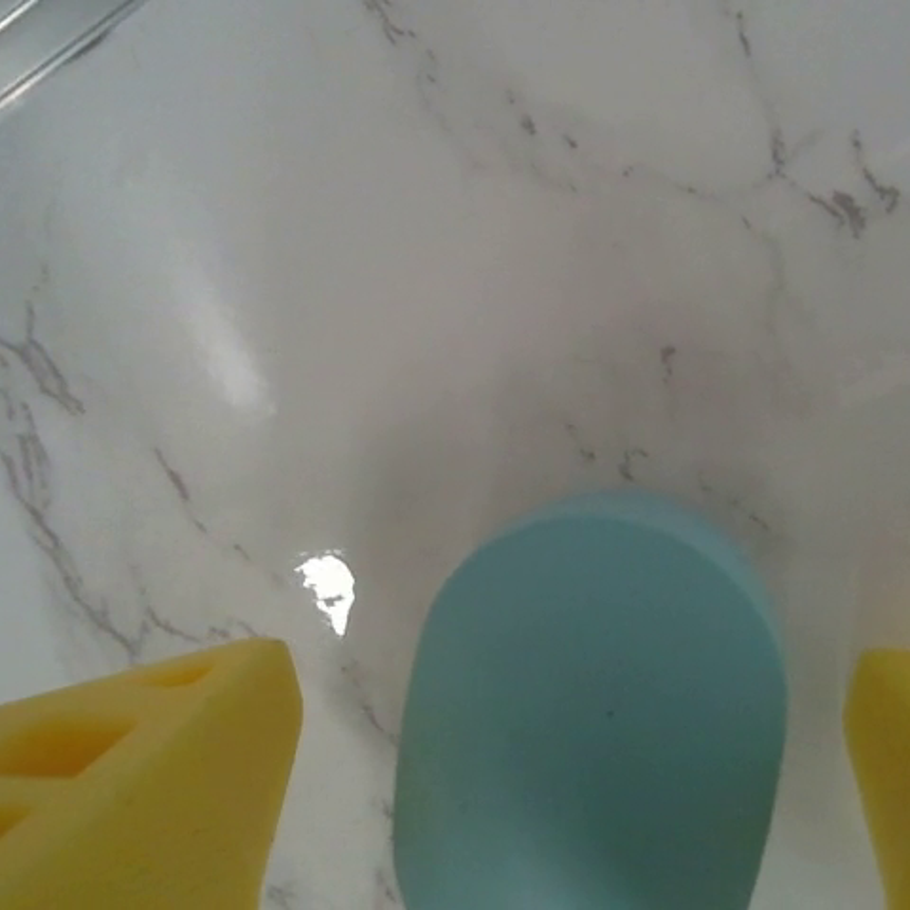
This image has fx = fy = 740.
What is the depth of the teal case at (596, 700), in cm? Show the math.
Real span ≈ 3.7 cm
Edges: (408, 700), (785, 700)
Span in the image = 785 - 408 = 377 px
Distance = focal length × real span / span in the image = 740 × 3.7 / 377 = 7.3 cm
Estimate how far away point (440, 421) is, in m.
0.100
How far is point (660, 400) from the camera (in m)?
0.095
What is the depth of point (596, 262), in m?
0.094
